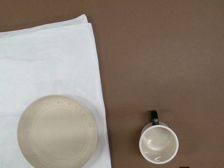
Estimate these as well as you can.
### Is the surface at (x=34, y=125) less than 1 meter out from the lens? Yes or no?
yes

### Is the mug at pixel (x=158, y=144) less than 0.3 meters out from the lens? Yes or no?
no

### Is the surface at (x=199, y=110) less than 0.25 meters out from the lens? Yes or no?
no

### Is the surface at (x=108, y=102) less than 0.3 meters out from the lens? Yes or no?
no

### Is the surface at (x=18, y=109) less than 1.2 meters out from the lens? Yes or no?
yes

